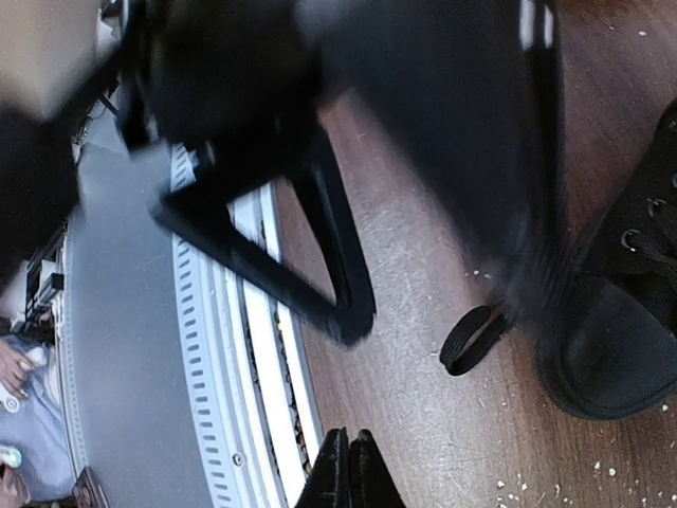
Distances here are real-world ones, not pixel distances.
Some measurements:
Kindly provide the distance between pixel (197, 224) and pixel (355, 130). approx. 0.174 m
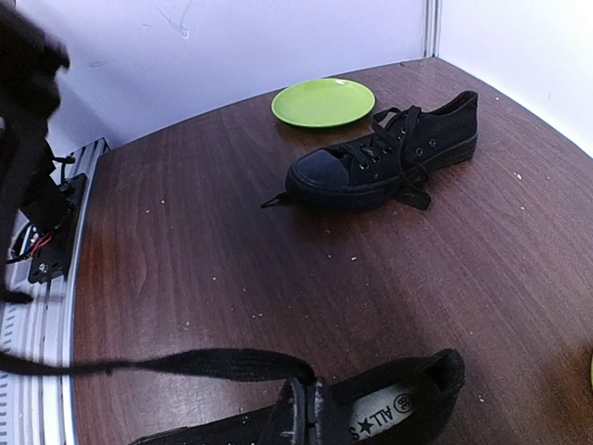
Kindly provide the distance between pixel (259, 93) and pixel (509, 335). approx. 0.554 m
